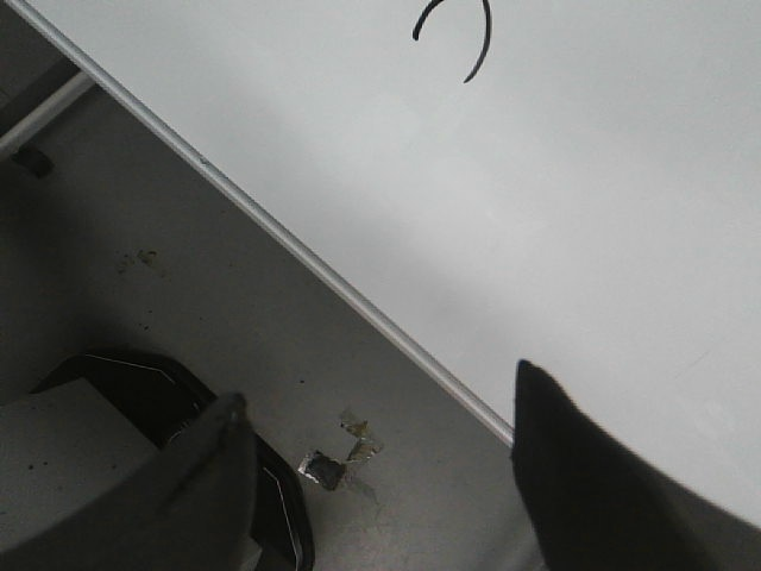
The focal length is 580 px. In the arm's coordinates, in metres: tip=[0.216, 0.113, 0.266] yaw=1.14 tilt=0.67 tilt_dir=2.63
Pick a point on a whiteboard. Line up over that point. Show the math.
Whiteboard: at (551, 211)
Going straight down, the gripper lands at: (354, 457)
Gap right in the picture ≈ 0.108 m
Gap up in the picture ≈ 0.129 m
Picture right, in the arm's axes = (cos(yaw), sin(yaw)) = (cos(1.14), sin(1.14)) = (0.418, 0.909)
Picture up, in the arm's axes = (-sin(yaw), cos(yaw)) = (-0.909, 0.418)
Move = gap right × picture right + gap up × picture up = 0.108 × (0.418, 0.909) + 0.129 × (-0.909, 0.418) = (-0.072, 0.152) m
New position = tip + move = (0.216, 0.113) + (-0.072, 0.152) = (0.144, 0.265) m
Distance to move = √((-0.072)² + 0.152²) = 0.168 m
Lined up already (within 0.02 m)? 0.168 ≥ 0.02, so no
